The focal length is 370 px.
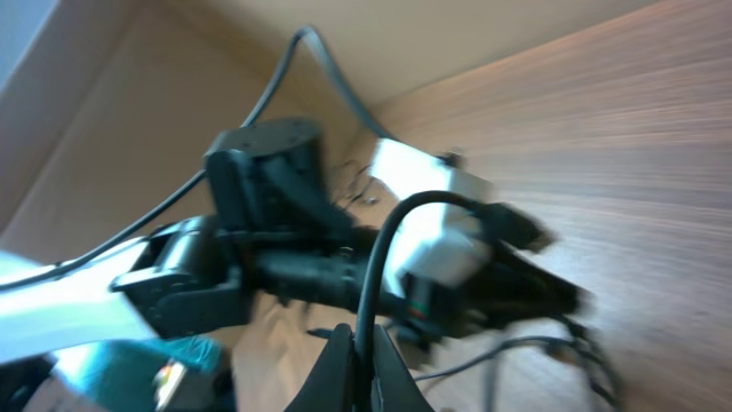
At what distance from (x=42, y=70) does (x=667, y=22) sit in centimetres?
112.0

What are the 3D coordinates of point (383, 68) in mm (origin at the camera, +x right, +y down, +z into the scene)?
(48, -304, 824)

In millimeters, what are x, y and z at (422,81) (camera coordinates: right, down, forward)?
(128, -261, 786)

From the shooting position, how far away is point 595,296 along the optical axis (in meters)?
0.284

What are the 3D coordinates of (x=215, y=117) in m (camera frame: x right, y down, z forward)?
(-0.378, -0.226, 0.952)

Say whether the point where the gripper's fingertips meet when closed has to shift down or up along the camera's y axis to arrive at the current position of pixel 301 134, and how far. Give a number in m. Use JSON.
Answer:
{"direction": "up", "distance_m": 0.075}

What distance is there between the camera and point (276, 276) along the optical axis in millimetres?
236

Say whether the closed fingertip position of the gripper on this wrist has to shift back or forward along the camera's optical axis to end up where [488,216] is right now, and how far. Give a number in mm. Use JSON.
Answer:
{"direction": "forward", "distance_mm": 98}

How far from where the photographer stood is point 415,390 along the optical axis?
61 millimetres

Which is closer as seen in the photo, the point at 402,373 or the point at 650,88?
the point at 402,373

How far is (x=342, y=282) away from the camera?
22.3cm

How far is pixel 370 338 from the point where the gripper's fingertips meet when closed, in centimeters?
1.3

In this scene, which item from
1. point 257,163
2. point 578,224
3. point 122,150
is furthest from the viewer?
point 122,150

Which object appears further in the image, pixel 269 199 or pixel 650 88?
pixel 650 88

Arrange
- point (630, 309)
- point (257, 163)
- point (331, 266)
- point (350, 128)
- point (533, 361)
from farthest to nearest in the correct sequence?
point (350, 128)
point (533, 361)
point (630, 309)
point (331, 266)
point (257, 163)

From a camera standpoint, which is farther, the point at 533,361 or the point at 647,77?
the point at 647,77

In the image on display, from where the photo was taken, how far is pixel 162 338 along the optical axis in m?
0.243

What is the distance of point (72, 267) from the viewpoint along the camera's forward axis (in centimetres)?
25.5

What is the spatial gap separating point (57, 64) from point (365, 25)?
0.706 m

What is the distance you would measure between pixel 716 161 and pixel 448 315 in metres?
0.232

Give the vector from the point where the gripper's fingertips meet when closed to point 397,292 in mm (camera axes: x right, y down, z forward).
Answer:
(20, 14, 112)

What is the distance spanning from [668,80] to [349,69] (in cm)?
71.2

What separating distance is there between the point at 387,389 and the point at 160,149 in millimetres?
1009

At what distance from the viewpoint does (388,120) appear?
0.879 meters

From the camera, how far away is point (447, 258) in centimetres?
18.0

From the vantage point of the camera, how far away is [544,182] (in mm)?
383

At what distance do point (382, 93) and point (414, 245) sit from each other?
0.823 metres
